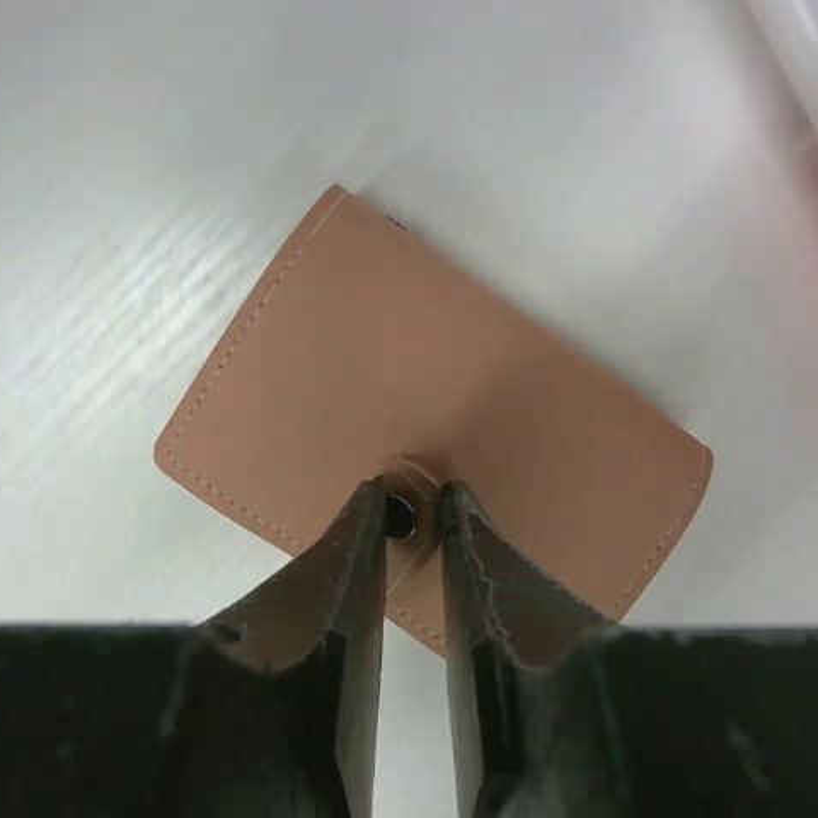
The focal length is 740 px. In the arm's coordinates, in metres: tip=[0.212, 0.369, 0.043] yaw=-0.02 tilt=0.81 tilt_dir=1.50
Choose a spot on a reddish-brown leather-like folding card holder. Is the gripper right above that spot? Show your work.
Reddish-brown leather-like folding card holder: pixel (377, 374)
Where the gripper would land: (413, 494)
Offset right in the picture ≈ -0.007 m
Offset up in the picture ≈ 0.025 m
Picture right, in the arm's axes = (cos(yaw), sin(yaw)) = (cos(-0.02), sin(-0.02)) = (1.000, -0.020)
Picture up, in the arm's axes = (-sin(yaw), cos(yaw)) = (0.020, 1.000)
Move = offset right * picture right + offset up * picture up = -0.007 * (1.000, -0.020) + 0.025 * (0.020, 1.000) = (-0.007, 0.025) m
New position = tip + move = (0.212, 0.369) + (-0.007, 0.025) = (0.205, 0.394) m
Distance to move = sqrt((-0.007)^2 + 0.025^2) = 0.026 m
Lined up (within 0.02 m)? 0.026 >= 0.02, so no
